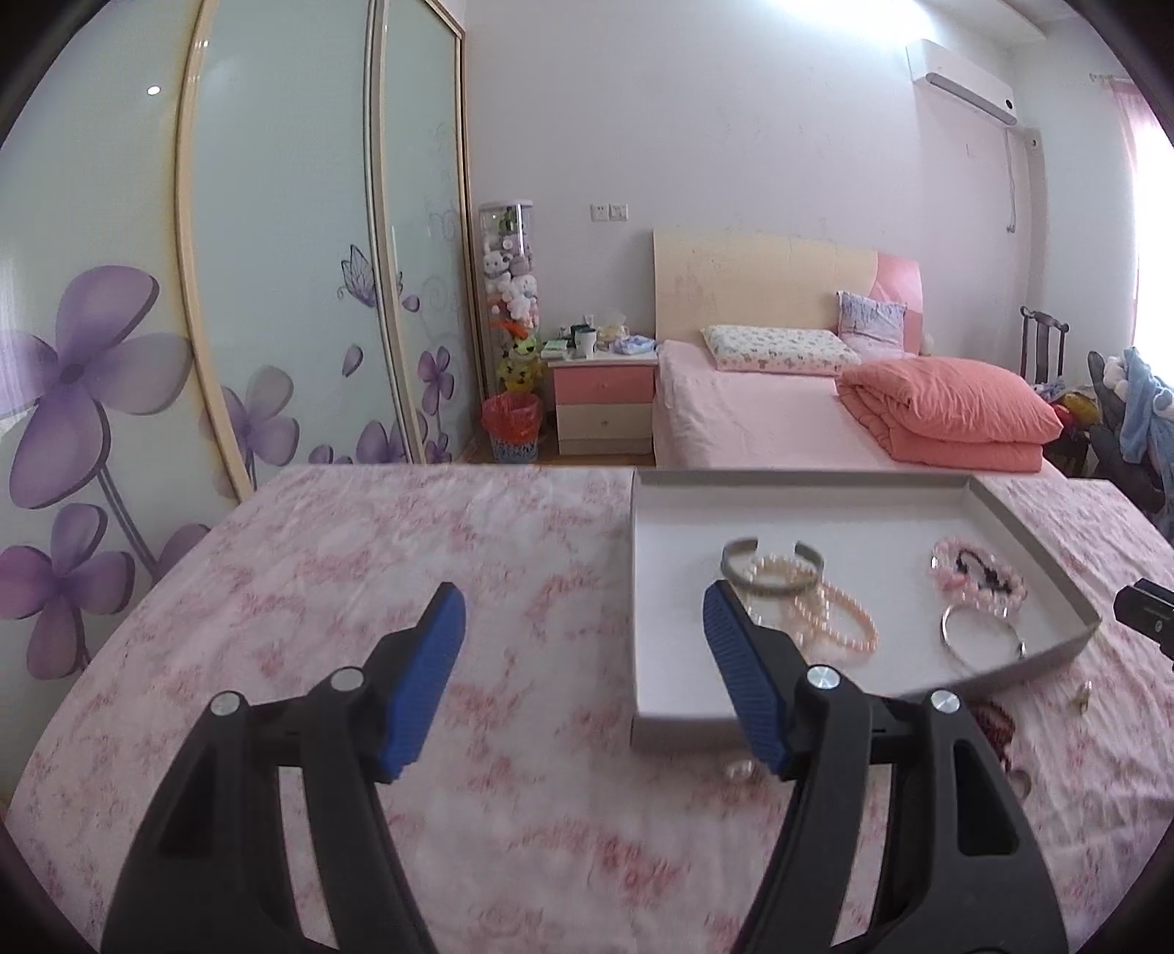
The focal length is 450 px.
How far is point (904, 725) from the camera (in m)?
0.059
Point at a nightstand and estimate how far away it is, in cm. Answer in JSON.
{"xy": [605, 392], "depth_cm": 192.2}
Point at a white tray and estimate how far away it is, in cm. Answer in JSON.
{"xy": [874, 528], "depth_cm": 30.3}
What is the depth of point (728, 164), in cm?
169.0
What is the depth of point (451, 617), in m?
0.106
